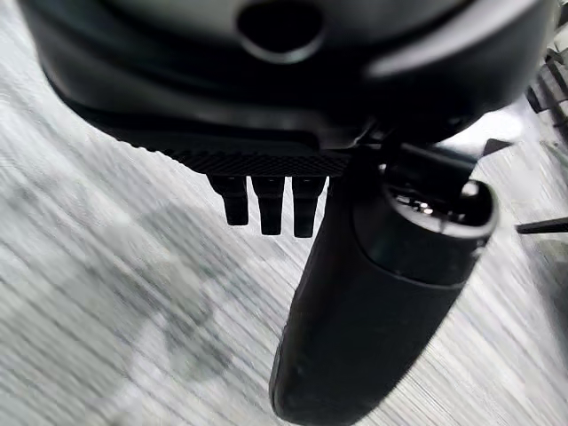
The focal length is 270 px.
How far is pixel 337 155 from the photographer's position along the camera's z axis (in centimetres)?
6.7

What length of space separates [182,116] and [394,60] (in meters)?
0.041

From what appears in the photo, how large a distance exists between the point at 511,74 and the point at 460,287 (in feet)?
0.136

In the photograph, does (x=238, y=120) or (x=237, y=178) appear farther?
(x=237, y=178)

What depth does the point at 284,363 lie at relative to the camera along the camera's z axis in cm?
9.0

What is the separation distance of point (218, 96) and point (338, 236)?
0.038m

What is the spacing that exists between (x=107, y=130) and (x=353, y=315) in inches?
2.80

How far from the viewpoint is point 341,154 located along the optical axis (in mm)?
66

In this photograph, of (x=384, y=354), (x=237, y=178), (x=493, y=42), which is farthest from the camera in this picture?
(x=237, y=178)

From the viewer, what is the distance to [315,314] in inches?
2.84

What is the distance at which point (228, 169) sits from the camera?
8.0cm

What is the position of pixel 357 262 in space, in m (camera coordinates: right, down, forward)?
(0.013, 0.009, 0.059)

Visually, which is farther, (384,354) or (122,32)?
(384,354)

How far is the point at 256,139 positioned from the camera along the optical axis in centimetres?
6.0

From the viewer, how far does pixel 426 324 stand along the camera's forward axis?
63mm

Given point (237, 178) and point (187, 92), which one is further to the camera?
point (237, 178)

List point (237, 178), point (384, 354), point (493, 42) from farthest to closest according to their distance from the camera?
point (237, 178), point (384, 354), point (493, 42)

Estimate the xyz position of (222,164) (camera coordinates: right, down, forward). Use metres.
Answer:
(-0.021, -0.017, 0.077)

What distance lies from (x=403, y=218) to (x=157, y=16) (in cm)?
5.3

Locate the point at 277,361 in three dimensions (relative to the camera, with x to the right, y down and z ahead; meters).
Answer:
(-0.007, 0.052, 0.101)

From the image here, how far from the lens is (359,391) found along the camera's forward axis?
7.9 cm

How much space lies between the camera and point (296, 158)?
0.231 ft
